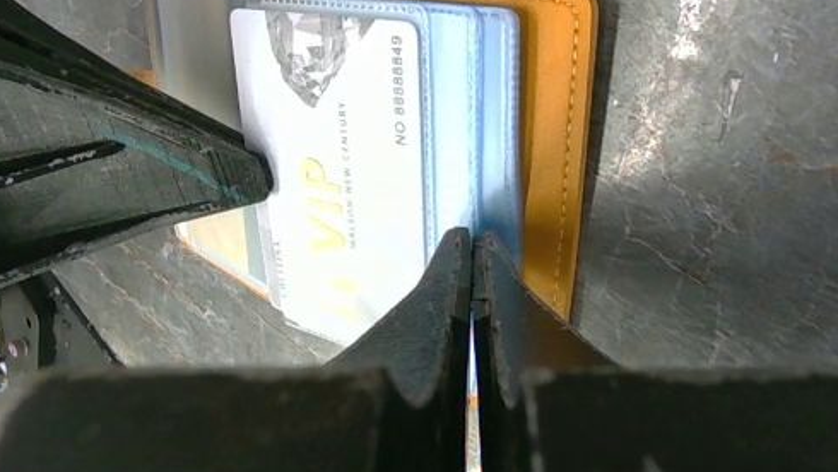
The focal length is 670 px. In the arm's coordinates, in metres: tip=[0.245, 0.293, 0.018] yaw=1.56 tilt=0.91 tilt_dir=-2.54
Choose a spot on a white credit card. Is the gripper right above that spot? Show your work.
White credit card: pixel (330, 88)
Where the gripper would land: (497, 234)
Gap right in the image ≈ -0.038 m
Gap up in the image ≈ 0.035 m
Image right, in the arm's axes = (cos(yaw), sin(yaw)) = (cos(1.56), sin(1.56)) = (0.011, 1.000)
Image up, in the arm's axes = (-sin(yaw), cos(yaw)) = (-1.000, 0.011)
Move = gap right × image right + gap up × image up = -0.038 × (0.011, 1.000) + 0.035 × (-1.000, 0.011) = (-0.035, -0.038) m
Goal = tip + move = (0.245, 0.293) + (-0.035, -0.038) = (0.210, 0.255) m
Length of the move = √((-0.035)² + (-0.038)²) = 0.052 m
Lined up (within 0.02 m)? 0.052 ≥ 0.02, so no
